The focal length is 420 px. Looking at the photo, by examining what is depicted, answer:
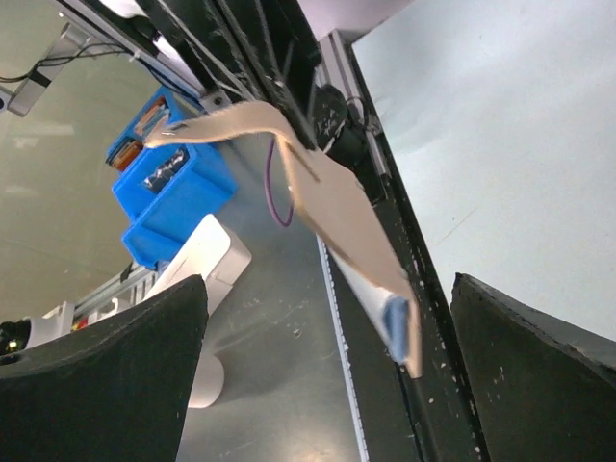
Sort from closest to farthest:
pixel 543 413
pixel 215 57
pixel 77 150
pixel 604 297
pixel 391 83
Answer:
pixel 543 413 < pixel 215 57 < pixel 604 297 < pixel 391 83 < pixel 77 150

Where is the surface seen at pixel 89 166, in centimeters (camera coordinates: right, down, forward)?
(-69.7, -20.6, 136.1)

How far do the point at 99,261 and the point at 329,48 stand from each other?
1319 mm

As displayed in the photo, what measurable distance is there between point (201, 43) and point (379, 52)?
0.56 meters

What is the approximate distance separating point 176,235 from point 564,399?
753mm

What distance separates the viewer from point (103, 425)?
82mm

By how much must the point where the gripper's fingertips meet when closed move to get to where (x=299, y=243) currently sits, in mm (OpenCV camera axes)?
(-19, 0, 481)

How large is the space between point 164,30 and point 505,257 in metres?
0.39

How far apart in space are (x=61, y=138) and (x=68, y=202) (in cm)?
25.7

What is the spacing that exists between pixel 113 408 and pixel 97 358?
0.01m

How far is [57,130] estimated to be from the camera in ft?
4.07

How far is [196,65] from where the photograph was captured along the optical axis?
0.24 metres

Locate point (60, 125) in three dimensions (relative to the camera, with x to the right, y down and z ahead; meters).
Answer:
(-0.715, -0.305, 1.230)

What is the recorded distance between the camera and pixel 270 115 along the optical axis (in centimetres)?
17.6

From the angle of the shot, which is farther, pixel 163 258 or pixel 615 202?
pixel 163 258

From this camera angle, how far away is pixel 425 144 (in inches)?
21.94

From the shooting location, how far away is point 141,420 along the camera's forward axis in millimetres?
98

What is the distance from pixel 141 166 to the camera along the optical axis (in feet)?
2.68

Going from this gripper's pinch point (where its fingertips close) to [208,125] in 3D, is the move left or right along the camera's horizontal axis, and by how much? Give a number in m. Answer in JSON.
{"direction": "left", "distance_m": 0.045}

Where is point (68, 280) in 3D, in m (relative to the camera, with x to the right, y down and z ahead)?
(-0.946, 0.197, 1.684)

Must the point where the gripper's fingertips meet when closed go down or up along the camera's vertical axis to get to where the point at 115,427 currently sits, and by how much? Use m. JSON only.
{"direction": "down", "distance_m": 0.023}

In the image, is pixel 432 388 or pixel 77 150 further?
pixel 77 150

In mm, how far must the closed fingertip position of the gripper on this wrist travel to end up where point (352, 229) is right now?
32

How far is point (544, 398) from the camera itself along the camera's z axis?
0.08m

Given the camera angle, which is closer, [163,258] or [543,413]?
[543,413]

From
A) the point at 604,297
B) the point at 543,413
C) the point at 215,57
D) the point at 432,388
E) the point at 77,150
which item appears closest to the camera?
the point at 543,413

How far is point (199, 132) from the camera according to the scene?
15.9 cm
